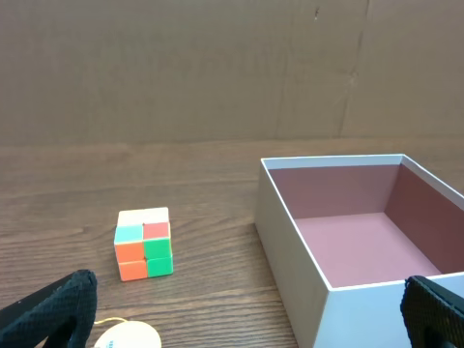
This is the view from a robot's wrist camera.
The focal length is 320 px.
### Suppose two grippers wait at opposite side edges of the image. Which one, left or right, has the shorter reach to the cube at (141, 243)?
A. left
B. right
A. left

### On which side of the cube at (141, 243), left or right as the camera sees it, should a brace go so it doesn't tip when the gripper pushes it sideways?
A. right
B. left
B. left

